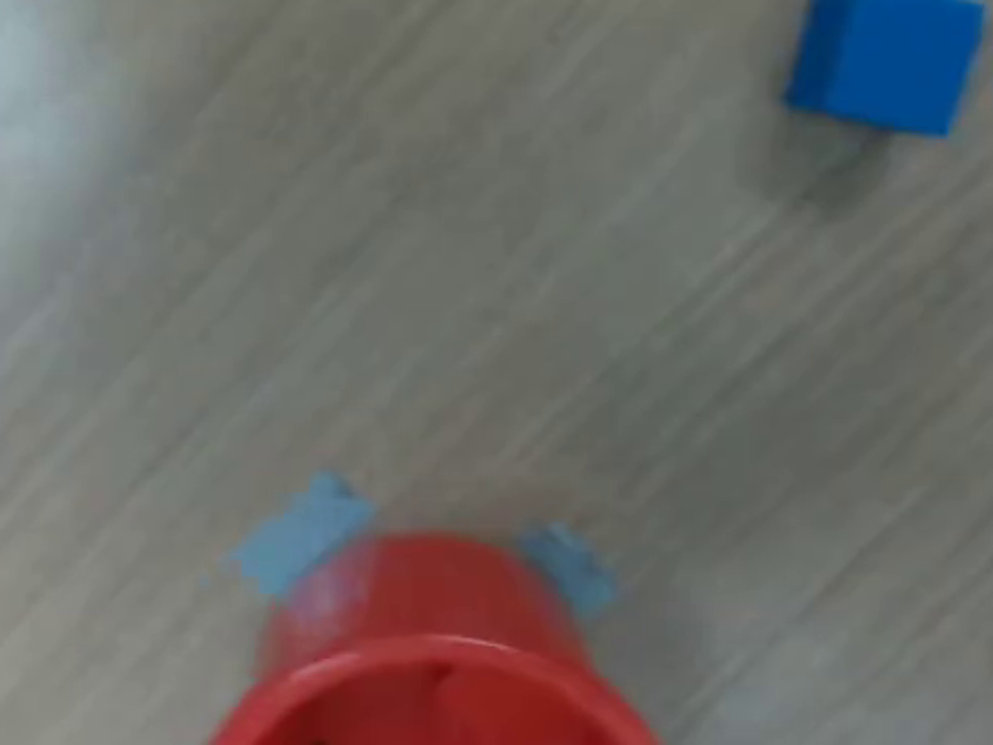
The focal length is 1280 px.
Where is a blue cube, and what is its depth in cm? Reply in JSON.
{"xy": [888, 45], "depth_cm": 24.5}
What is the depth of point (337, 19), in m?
0.27
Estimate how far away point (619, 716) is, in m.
0.23
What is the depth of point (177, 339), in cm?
28.9
